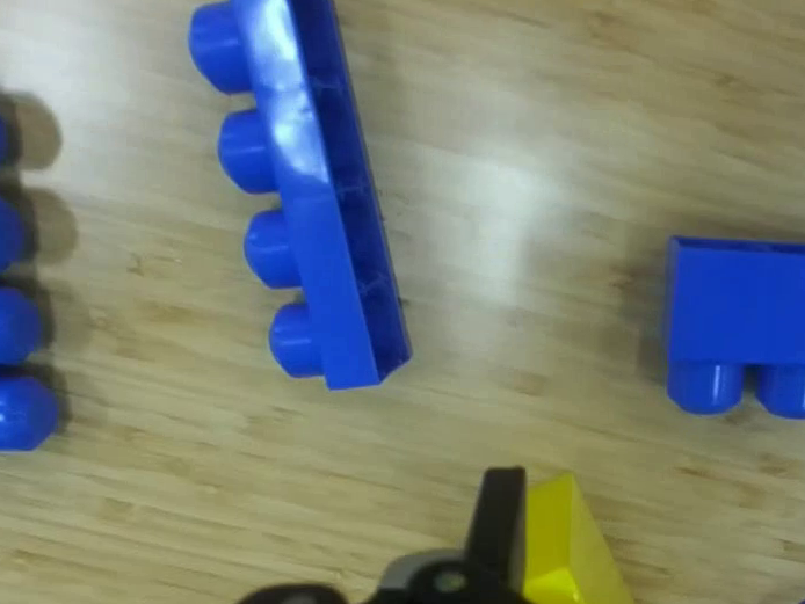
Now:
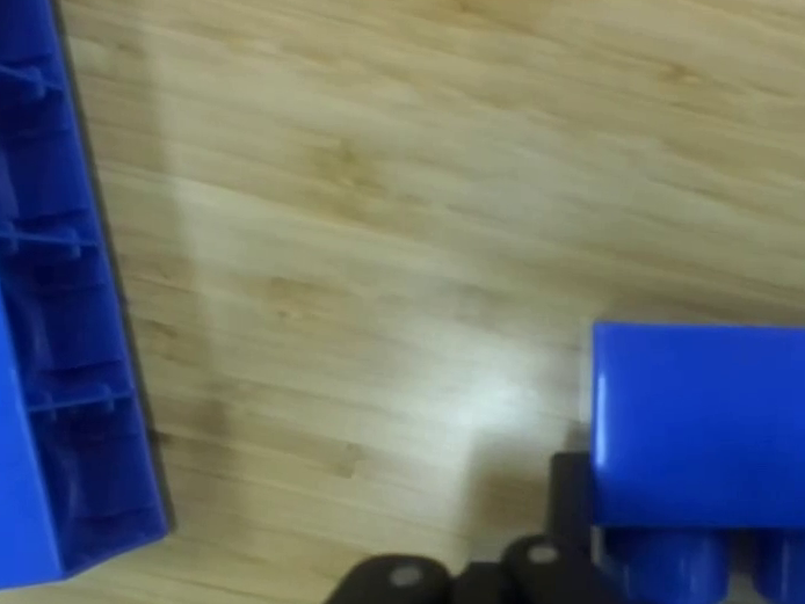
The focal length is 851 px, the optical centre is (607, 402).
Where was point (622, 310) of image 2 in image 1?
[686, 229]
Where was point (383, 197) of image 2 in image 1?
[541, 156]
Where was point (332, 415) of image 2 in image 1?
[507, 290]
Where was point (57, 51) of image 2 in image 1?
[343, 64]
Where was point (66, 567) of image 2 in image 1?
[379, 378]
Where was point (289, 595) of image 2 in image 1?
[479, 396]
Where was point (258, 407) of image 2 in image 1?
[461, 284]
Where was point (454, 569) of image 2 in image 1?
[577, 383]
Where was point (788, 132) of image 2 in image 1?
[793, 119]
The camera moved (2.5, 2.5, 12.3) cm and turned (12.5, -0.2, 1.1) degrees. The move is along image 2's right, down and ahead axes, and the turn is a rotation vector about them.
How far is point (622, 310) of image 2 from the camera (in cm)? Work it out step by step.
Match in image 1: (686, 229)
Lens distortion: small
With the camera's turn undone = (686, 229) rotated by (-12.5, 0.2, -1.1) degrees = (686, 415)
Disparity in y = 415 - 310 = 105 px
Pixels from centre = 415 - 402 = 13 px
Depth = (focal length * move down - pixels from centre * move ahead) / disparity = (851 * 2.5 - 13 * 12.3) / 105 = (2127.5 - 159.9) / 105 = 1967.6 / 105 = 18.7 cm
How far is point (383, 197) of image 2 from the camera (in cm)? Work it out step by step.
Match in image 1: (541, 156)
Lens distortion: small
With the camera's turn undone = (541, 156) rotated by (-12.5, 0.2, -1.1) degrees = (544, 349)
Disparity in x = 544 - 383 = 161 px
Pixels from centre = 544 - 607 = -63 px
Depth = (focal length * move right - pixels from centre * move ahead) / disparity = (851 * 2.5 - (-63) * 12.3) / 161 = (2127.5 - (-774.9)) / 161 = 2902.4 / 161 = 18.0 cm
